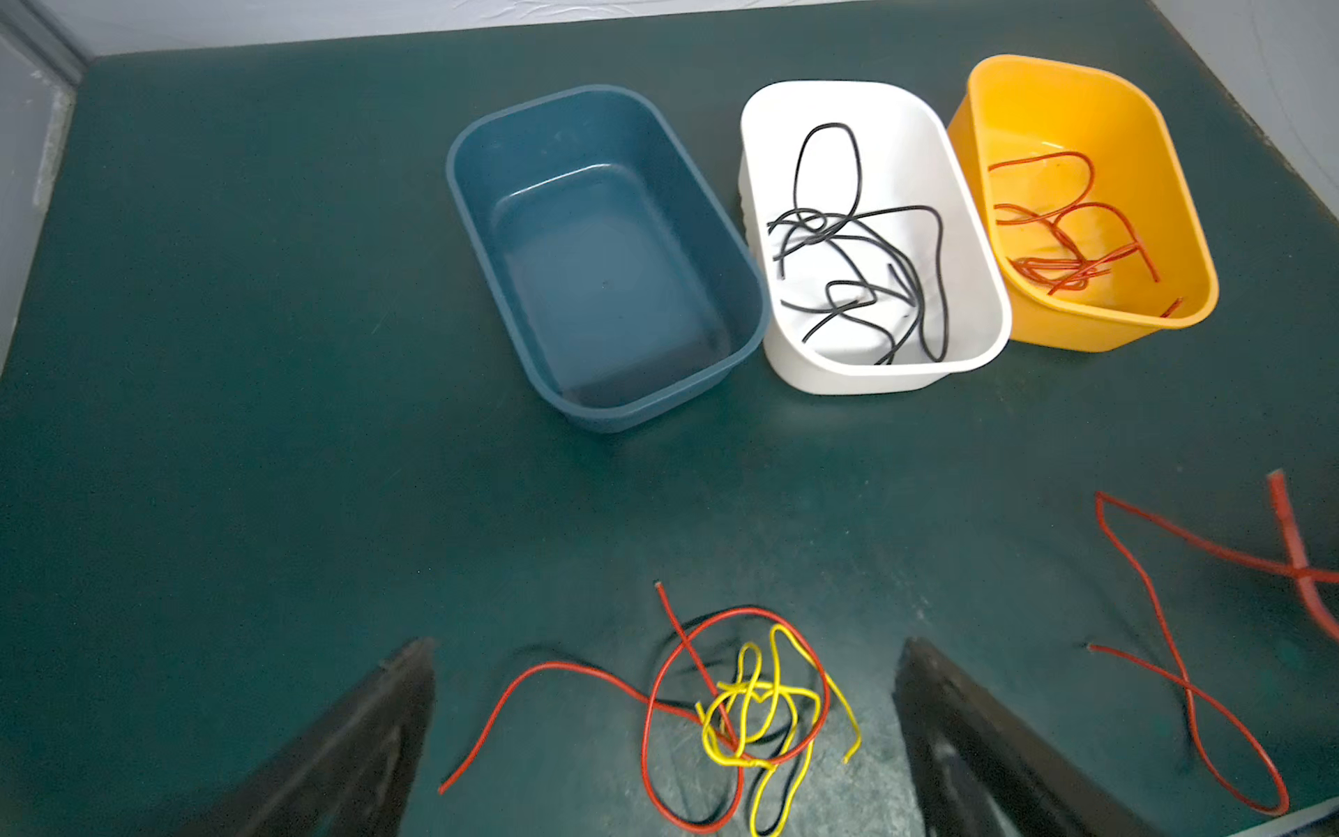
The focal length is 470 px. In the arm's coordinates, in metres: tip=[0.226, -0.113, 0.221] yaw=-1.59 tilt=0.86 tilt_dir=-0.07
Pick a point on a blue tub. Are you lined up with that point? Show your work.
Blue tub: pixel (625, 280)
Going straight down, the gripper lands at: (634, 633)
Offset right in the picture ≈ -0.011 m
Offset up in the picture ≈ 0.242 m
Picture right, in the arm's axes = (cos(yaw), sin(yaw)) = (cos(-1.59), sin(-1.59)) = (-0.019, -1.000)
Picture up, in the arm's axes = (-sin(yaw), cos(yaw)) = (1.000, -0.019)
Move = offset right × picture right + offset up × picture up = -0.011 × (-0.019, -1.000) + 0.242 × (1.000, -0.019) = (0.242, 0.006) m
New position = tip + move = (0.226, -0.113) + (0.242, 0.006) = (0.468, -0.107) m
Distance to move = √(0.242² + 0.006²) = 0.242 m
Lined up (within 0.02 m)? 0.242 ≥ 0.02, so no
